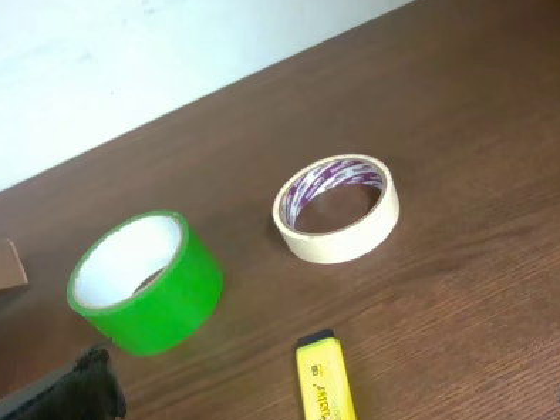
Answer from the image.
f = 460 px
The correct sideways move for the gripper to avoid the green-rimmed tape roll @ x=141, y=254 is to the right.
The green-rimmed tape roll @ x=141, y=254 sits, compared with the cream-coloured paper tape roll @ x=337, y=247, to the left in the photo.
